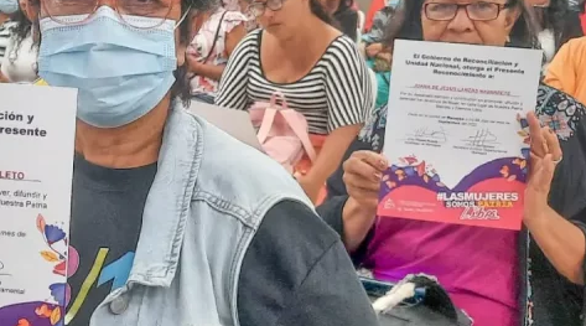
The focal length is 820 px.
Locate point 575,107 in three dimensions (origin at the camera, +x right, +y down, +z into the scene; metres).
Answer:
(0.59, -0.12, 1.72)

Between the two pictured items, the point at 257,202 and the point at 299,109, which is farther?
the point at 299,109

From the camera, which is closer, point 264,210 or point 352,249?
point 264,210

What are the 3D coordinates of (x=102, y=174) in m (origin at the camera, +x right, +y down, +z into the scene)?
(-0.26, 0.02, 1.15)

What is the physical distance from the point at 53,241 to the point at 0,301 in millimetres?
88

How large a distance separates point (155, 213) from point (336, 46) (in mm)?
1960

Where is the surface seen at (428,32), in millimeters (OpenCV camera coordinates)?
(295, -284, 1785)

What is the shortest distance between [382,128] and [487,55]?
41cm

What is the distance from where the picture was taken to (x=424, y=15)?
70.8 inches

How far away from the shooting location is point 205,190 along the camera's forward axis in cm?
109

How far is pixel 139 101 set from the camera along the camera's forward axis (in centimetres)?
117

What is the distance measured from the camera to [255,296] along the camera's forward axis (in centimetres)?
104

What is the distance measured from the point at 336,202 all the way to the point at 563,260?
495 mm

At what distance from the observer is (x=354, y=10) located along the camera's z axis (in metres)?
5.50

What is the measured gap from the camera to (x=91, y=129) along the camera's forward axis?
117 cm

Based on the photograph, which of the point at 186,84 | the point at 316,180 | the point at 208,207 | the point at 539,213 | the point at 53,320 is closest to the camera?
the point at 53,320

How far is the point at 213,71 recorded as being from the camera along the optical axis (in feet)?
13.2

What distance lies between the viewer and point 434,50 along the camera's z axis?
150 cm

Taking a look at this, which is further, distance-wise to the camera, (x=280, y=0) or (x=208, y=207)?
(x=280, y=0)

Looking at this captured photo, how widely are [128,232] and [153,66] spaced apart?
24 centimetres

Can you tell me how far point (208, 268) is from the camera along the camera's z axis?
1057 millimetres

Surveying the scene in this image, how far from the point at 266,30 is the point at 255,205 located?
6.77ft

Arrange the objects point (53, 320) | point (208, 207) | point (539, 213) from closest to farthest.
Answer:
1. point (53, 320)
2. point (208, 207)
3. point (539, 213)
